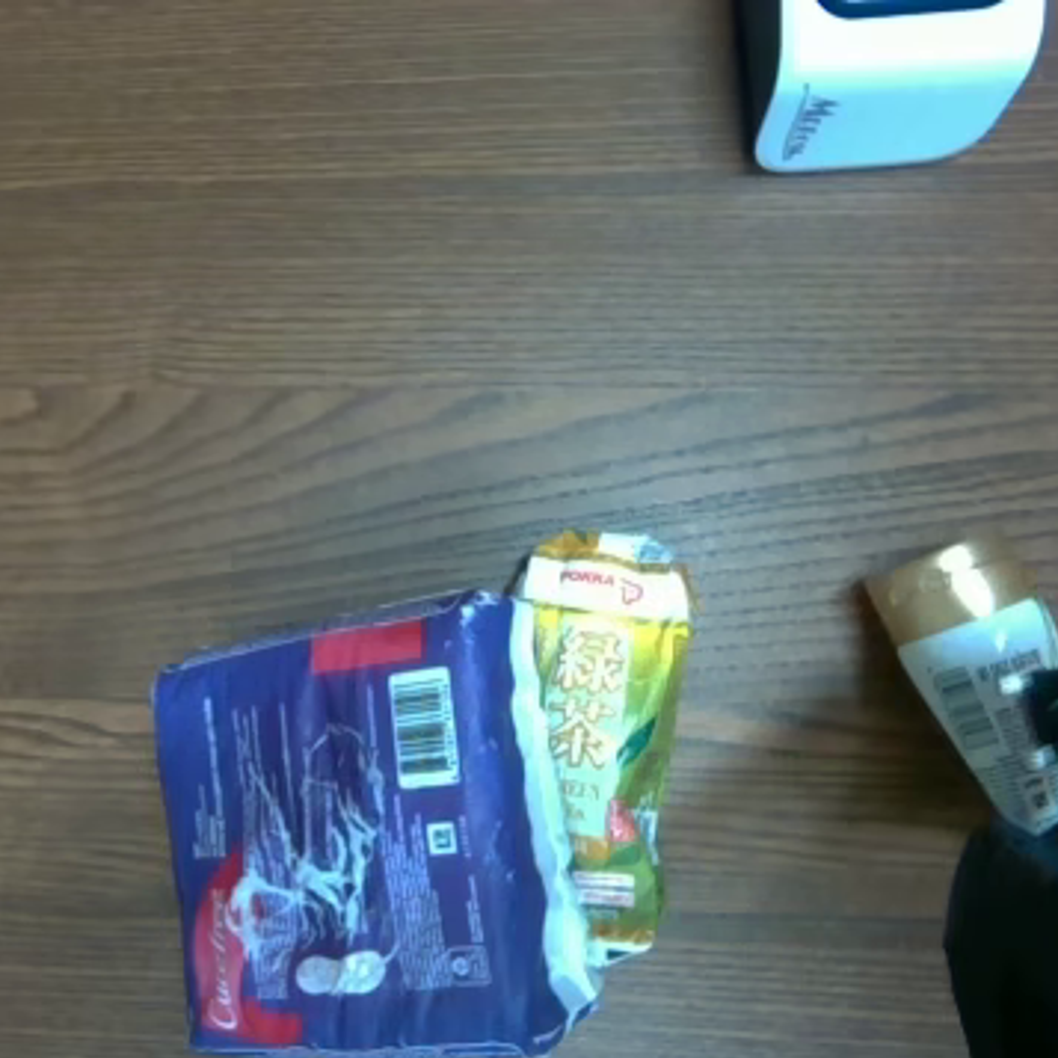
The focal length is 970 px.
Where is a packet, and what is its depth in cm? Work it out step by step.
Pixel: (603, 579)
Edges: (591, 533), (663, 891)
Apparent size = sqrt((663 - 591)**2 + (891 - 533)**2) = 365 px
Actual size ~ 12.1 cm
Depth = focal length * actual size / apparent size = 970 * 12.1 / 365 = 32.2 cm
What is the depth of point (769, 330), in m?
0.376
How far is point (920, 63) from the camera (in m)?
0.327
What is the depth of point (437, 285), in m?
0.386
